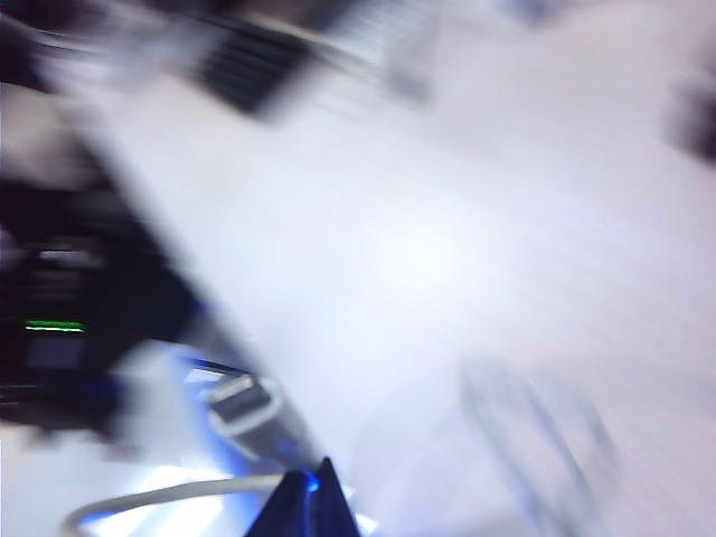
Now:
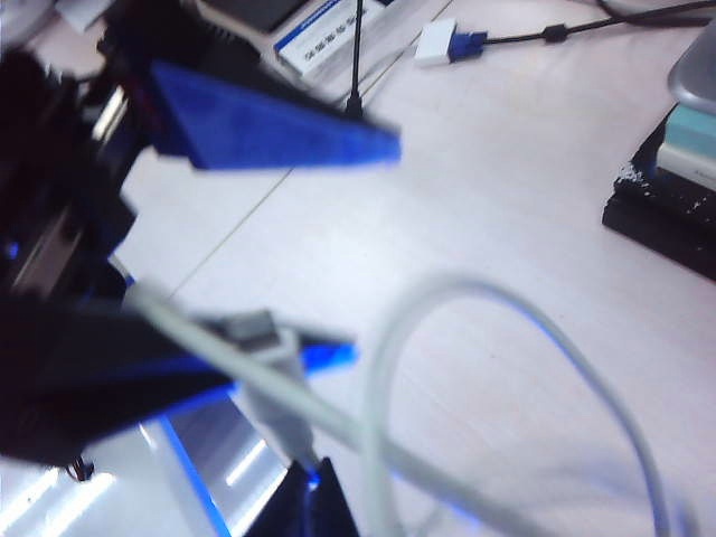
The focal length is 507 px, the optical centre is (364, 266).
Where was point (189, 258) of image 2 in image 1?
[239, 244]
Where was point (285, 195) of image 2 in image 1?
[330, 174]
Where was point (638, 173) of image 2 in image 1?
[710, 79]
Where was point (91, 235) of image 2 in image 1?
moved
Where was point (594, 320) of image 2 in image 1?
[670, 259]
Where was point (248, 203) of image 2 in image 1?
[296, 186]
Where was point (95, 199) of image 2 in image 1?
moved
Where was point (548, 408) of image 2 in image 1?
[614, 363]
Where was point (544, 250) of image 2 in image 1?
[606, 190]
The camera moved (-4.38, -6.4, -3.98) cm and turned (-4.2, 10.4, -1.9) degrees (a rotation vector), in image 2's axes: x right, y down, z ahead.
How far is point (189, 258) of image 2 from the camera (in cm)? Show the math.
In image 1: (239, 244)
Lens distortion: small
Without the rotation = (239, 244) rotated by (4.2, -10.4, 1.9) degrees = (136, 198)
Disparity in y = 198 - 258 = -60 px
Pixels from centre = 198 - 266 = -68 px
Depth = (focal length * move down - pixels from centre * move ahead) / disparity = (507 * (-6.4) - (-68) * (-3.98)) / (-60) = (-3244.8 - 270.64) / (-60) = -3515.44 / (-60) = 58.6 cm
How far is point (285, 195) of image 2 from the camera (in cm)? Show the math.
In image 1: (330, 174)
Lens distortion: small
Without the rotation = (330, 174) rotated by (4.2, -10.4, 1.9) degrees = (238, 129)
Disparity in y = 129 - 195 = -66 px
Pixels from centre = 129 - 266 = -137 px
Depth = (focal length * move down - pixels from centre * move ahead) / disparity = (507 * (-6.4) - (-137) * (-3.98)) / (-66) = (-3244.8 - 545.26) / (-66) = -3790.06 / (-66) = 57.4 cm
